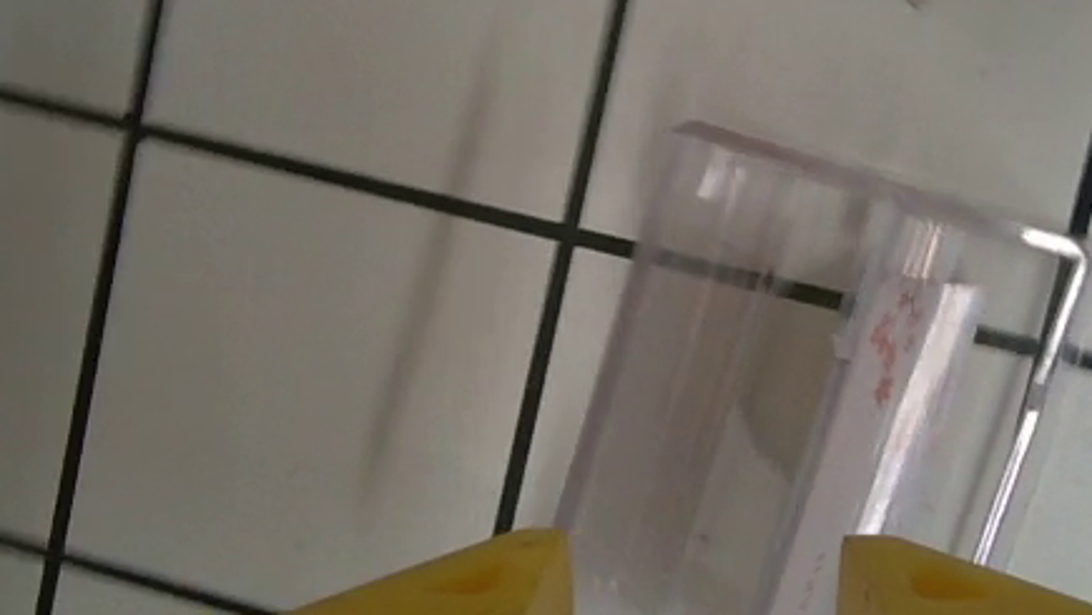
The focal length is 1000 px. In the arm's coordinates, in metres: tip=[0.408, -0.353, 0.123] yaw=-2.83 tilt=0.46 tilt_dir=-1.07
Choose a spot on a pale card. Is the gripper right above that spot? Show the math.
Pale card: at (874, 468)
Where the gripper would land: (753, 377)
Error right in the image ≈ 0.023 m
Error up in the image ≈ -0.011 m
Image right, in the arm's axes = (cos(yaw), sin(yaw)) = (cos(-2.83), sin(-2.83)) = (-0.952, -0.307)
Image up, in the arm's axes = (-sin(yaw), cos(yaw)) = (0.307, -0.952)
Move = error right × image right + error up × image up = 0.023 × (-0.952, -0.307) + (-0.011) × (0.307, -0.952) = (-0.025, 0.003) m
New position = tip + move = (0.408, -0.353) + (-0.025, 0.003) = (0.383, -0.350) m
Distance to move = √((-0.025)² + 0.003²) = 0.025 m
Lined up (within 0.02 m)? 0.025 ≥ 0.02, so no
